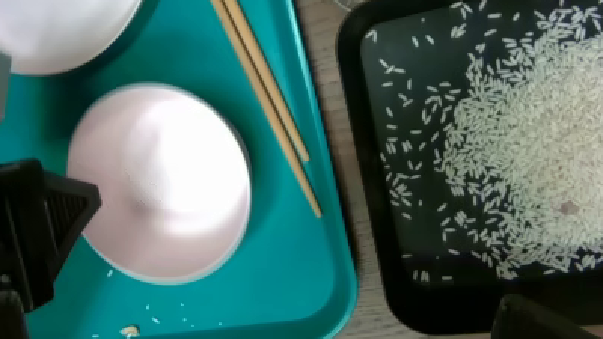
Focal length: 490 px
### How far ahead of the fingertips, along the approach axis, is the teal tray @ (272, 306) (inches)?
7.2 in

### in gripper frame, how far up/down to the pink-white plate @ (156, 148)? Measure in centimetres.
down: 7.1 cm

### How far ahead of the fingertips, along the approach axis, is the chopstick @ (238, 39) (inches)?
9.1 in

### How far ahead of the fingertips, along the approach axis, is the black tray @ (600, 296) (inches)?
5.5 in

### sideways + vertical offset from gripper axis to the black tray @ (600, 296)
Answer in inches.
right: 7.5 in, then down: 4.7 in

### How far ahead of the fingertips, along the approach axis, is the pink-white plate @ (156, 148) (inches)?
9.0 in

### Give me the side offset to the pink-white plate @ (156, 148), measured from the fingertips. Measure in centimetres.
left: 7.0 cm

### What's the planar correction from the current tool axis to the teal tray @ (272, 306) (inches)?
right: 0.4 in, then down: 6.6 in

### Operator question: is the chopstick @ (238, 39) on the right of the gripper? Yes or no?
no

